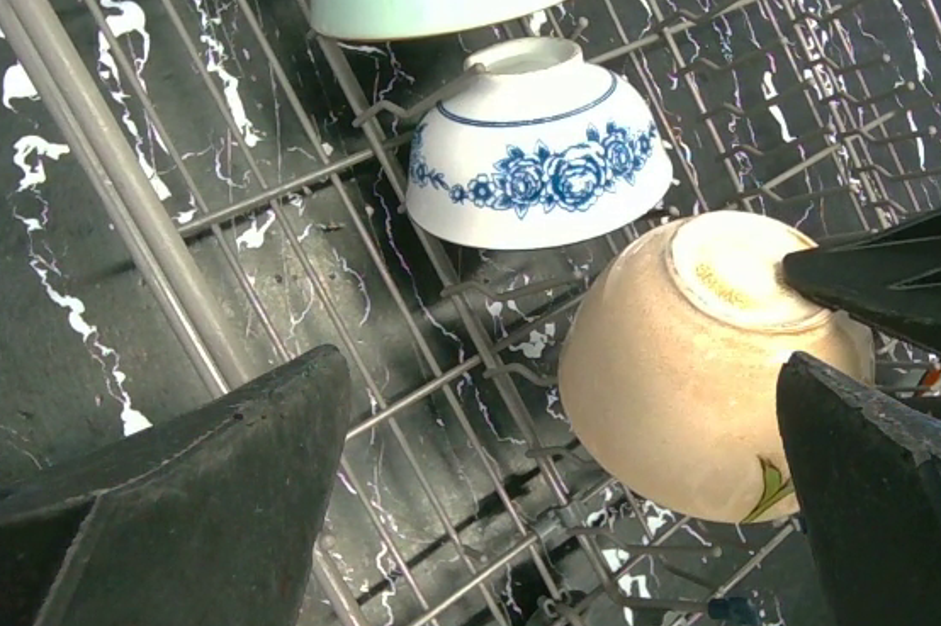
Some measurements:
- Wider than 20 cm? I mean the blue-patterned white bowl at (539, 170). Write 1 for yes and 0 for no.
- 0
- Between the tan bowl at (693, 326) and the dish rack at (503, 565), how far is it? A rough figure will do.
- 22 cm.
- I'd like to know which is nearer the camera: the blue-patterned white bowl at (539, 170) or the tan bowl at (693, 326).
- The tan bowl.
